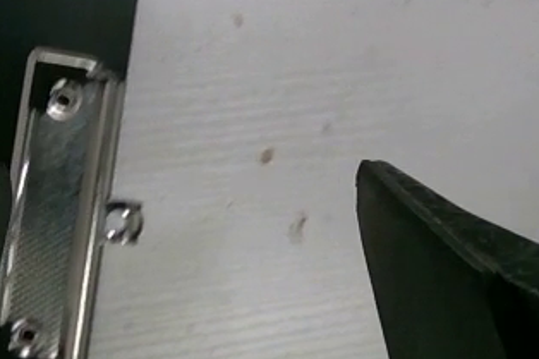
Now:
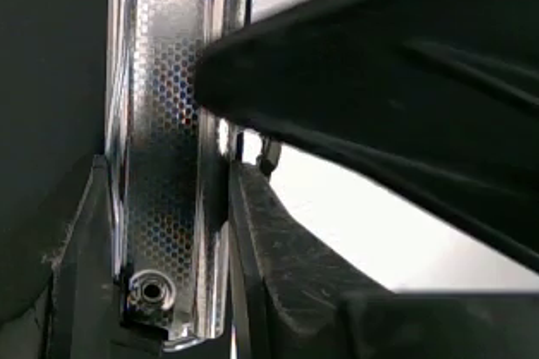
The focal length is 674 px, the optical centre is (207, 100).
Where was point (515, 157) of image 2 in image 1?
moved
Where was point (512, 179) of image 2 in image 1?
moved
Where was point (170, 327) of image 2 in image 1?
moved
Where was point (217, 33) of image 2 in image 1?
moved
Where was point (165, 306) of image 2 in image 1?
moved
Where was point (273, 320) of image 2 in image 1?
on the gripper
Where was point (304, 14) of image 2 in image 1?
moved
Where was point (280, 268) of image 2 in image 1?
on the gripper
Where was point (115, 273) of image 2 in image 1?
on the gripper
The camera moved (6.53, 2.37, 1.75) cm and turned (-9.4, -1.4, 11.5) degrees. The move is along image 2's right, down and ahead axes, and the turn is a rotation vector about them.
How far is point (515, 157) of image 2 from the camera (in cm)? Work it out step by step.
Same point in image 1: it moved, so can't triangulate
Estimated depth ≈ 10.4 cm
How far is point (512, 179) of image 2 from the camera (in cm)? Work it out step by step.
Same point in image 1: it moved, so can't triangulate
Estimated depth ≈ 10.6 cm
